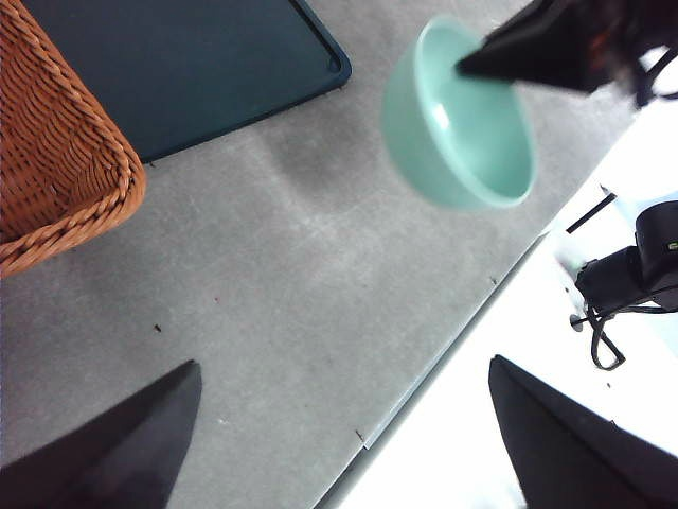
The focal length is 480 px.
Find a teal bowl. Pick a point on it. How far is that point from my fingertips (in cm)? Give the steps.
Where the fingertips would meet: pixel (351, 370), depth: about 12.3 cm
Teal bowl: pixel (456, 129), depth: about 37.6 cm
Ahead = object depth - fingertip depth = 37.6 - 12.3 = 25.3 cm
Right of the fingertips: about 8.4 cm
Down from the fingertips: about -12.8 cm
Total distance = sqrt(ahead^2 + right^2 + down^2) = sqrt(25.3^2 + 8.4^2 + (-12.8)^2) = 29.6 cm
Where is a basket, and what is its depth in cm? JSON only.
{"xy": [71, 172], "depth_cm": 29.4}
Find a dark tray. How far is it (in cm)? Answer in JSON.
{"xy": [182, 73], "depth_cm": 39.4}
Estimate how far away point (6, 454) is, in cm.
25.0
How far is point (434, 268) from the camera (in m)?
0.45
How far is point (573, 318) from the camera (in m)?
0.52
